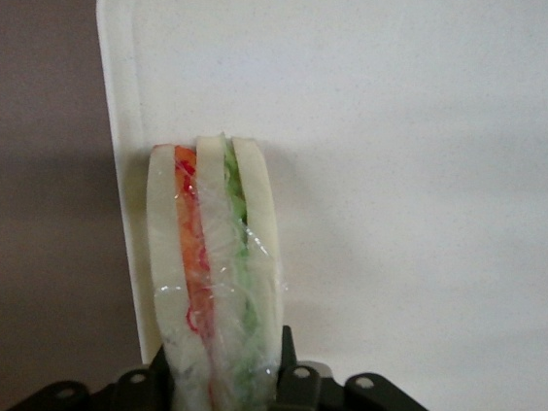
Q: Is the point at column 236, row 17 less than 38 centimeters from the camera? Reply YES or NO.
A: YES.
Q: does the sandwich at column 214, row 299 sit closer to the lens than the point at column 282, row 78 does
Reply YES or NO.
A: YES.
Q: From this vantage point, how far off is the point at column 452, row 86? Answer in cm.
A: 17.5 centimeters.
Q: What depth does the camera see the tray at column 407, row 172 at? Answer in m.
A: 0.183 meters.
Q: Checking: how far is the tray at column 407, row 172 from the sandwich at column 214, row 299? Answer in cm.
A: 11.4 centimeters.
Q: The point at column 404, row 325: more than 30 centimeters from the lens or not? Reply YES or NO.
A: NO.
